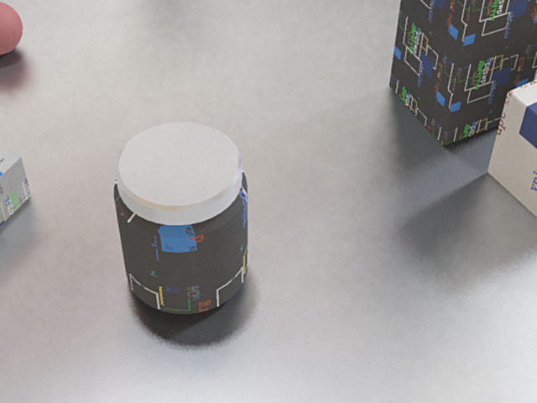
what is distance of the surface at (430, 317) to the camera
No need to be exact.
Somewhere near 56 centimeters.
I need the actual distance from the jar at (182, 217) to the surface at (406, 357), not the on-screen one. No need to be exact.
Looks like 16 centimeters.
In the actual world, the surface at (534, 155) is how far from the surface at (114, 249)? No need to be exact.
Roughly 27 centimeters in a straight line.
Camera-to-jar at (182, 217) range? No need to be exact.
Somewhere near 49 centimeters.
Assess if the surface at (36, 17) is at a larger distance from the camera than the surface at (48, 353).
yes
